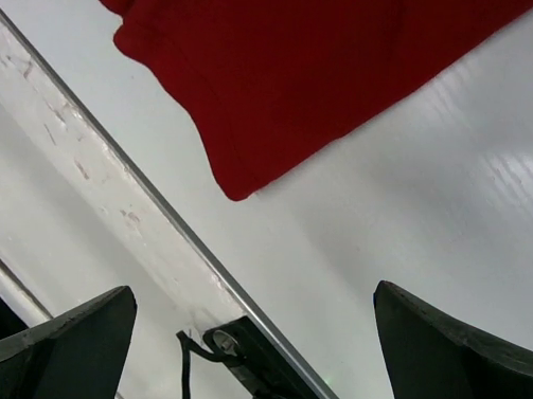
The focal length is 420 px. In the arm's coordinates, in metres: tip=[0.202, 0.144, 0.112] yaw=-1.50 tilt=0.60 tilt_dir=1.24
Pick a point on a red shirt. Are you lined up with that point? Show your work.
Red shirt: pixel (331, 66)
Where the gripper would land if it went straight down: (352, 183)
Error right in the picture ≈ -0.011 m
Error up in the picture ≈ 0.057 m
Picture right, in the arm's axes = (cos(yaw), sin(yaw)) = (cos(-1.50), sin(-1.50)) = (0.071, -0.997)
Picture up, in the arm's axes = (-sin(yaw), cos(yaw)) = (0.997, 0.071)
Move = error right * picture right + error up * picture up = -0.011 * (0.071, -0.997) + 0.057 * (0.997, 0.071) = (0.056, 0.015) m
New position = tip + move = (0.202, 0.144) + (0.056, 0.015) = (0.258, 0.159) m
Length of the move = sqrt(0.056^2 + 0.015^2) = 0.058 m
Lined up (within 0.02 m)? 0.058 >= 0.02, so no
